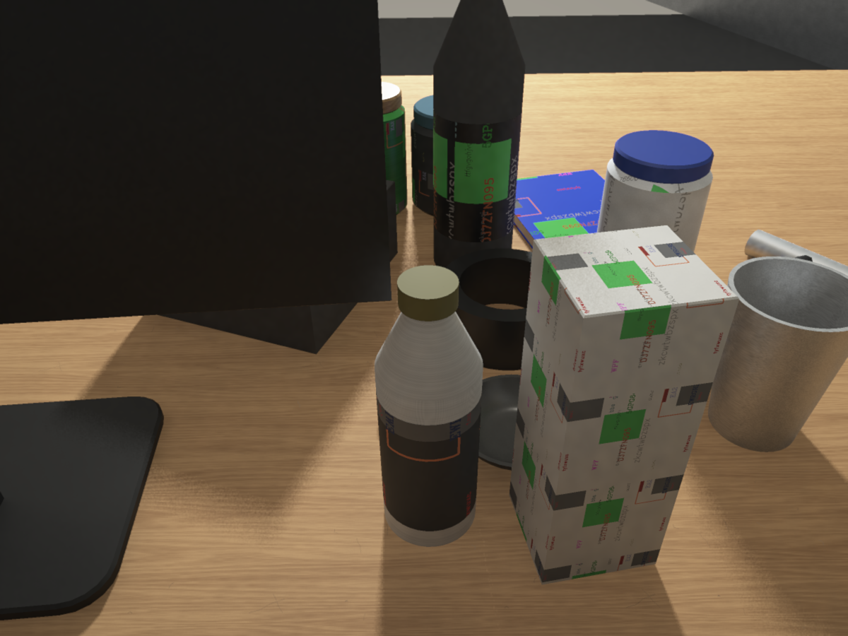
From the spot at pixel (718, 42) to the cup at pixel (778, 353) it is 171.3 in.
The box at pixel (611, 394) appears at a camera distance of 12.2 in.
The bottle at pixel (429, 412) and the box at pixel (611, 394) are 3.6 in apart.
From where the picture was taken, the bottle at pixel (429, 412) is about 13.7 in away.
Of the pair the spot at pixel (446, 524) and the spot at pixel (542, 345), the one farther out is the spot at pixel (446, 524).
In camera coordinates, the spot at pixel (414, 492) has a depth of 15.2 in.
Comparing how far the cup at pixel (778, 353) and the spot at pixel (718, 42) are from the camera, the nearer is the cup at pixel (778, 353).
